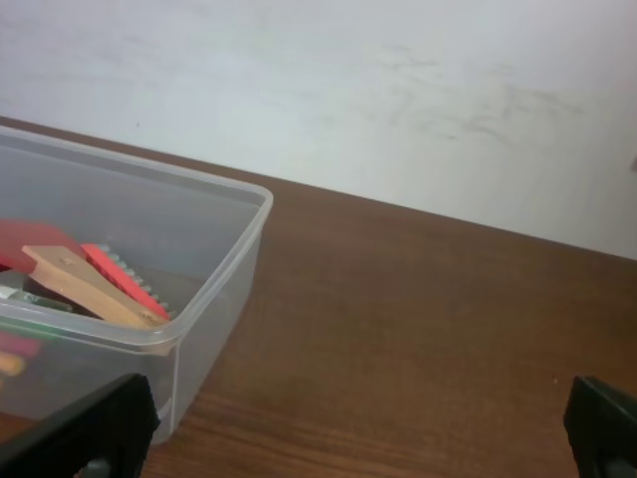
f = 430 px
**Question:** On which side, left or right, of the fingers is the container seen at x=178, y=217?
**Answer:** left

**Question:** How far is the container seen at x=178, y=217 in front of your fingers, counting only the direction they point? Roughly is fine. Write numbers in words.
**Answer:** twenty-six centimetres

